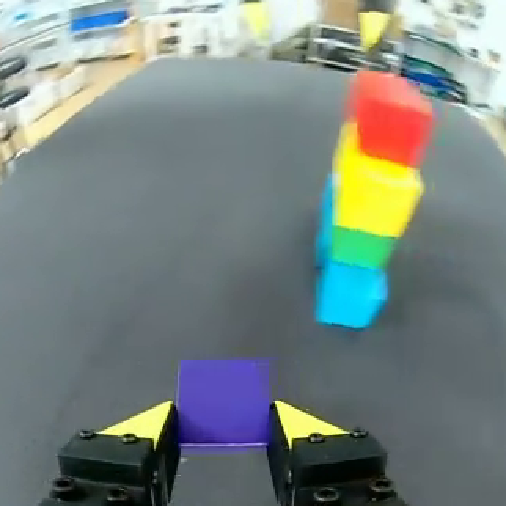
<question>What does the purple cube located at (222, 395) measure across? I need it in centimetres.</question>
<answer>3.0 cm</answer>
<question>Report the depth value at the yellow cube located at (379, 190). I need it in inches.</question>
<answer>5.1 in</answer>
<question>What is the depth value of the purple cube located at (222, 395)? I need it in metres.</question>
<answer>0.102 m</answer>
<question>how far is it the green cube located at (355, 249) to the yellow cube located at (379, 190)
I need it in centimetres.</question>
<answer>3.8 cm</answer>
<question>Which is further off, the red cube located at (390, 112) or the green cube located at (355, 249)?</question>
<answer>The green cube</answer>
